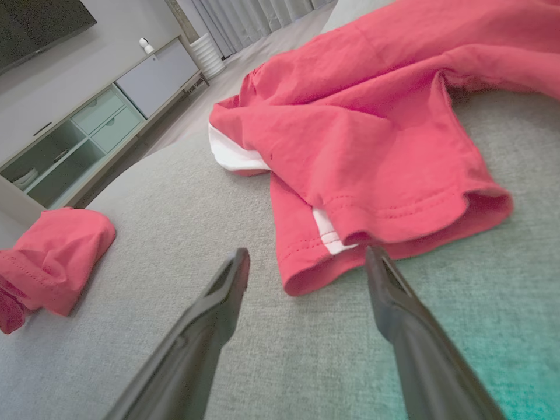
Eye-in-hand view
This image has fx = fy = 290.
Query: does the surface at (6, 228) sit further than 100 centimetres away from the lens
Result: yes
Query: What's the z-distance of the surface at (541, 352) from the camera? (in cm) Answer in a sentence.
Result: Relative to the camera, the surface at (541, 352) sits at a depth of 7.2 centimetres.
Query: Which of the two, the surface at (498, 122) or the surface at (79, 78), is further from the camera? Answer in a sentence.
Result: As for the surface at (498, 122) and the surface at (79, 78), the farther away is the surface at (79, 78).
